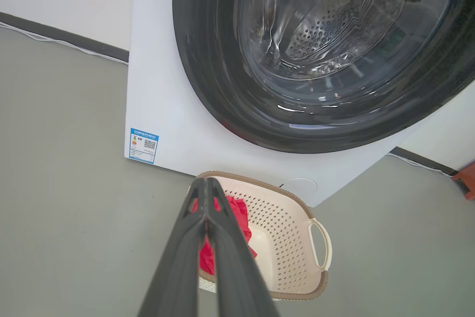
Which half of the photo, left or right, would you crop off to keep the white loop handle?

left

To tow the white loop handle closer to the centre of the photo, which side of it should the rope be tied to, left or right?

left

